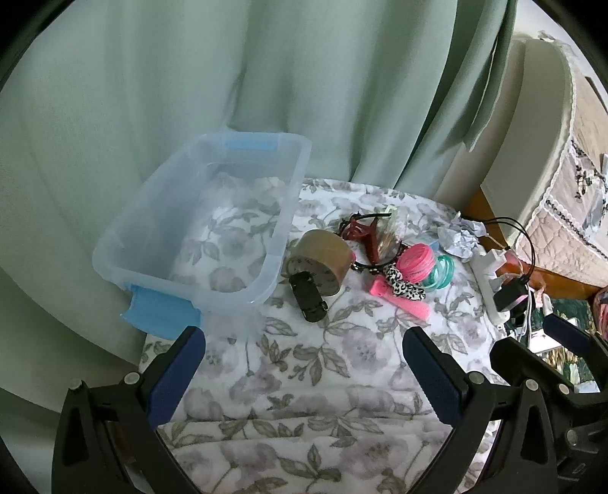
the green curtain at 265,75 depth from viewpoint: 0.318m.
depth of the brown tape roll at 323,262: 0.297m.
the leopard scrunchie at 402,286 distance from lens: 0.313m.
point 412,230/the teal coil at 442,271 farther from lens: Point 412,230.
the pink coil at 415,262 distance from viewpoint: 0.316m.
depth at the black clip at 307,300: 0.324m.
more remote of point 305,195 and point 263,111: Point 305,195.
